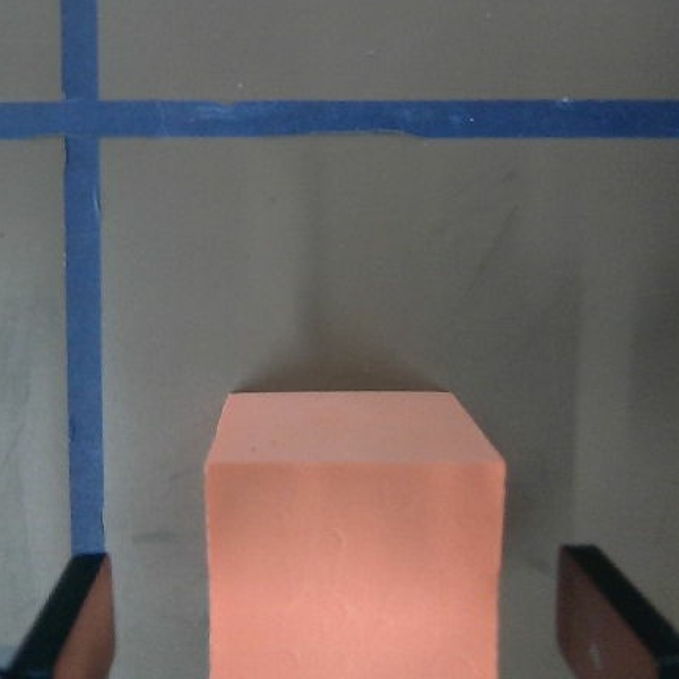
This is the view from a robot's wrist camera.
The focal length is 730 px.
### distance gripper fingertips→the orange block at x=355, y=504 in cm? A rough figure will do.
It measures 2 cm.

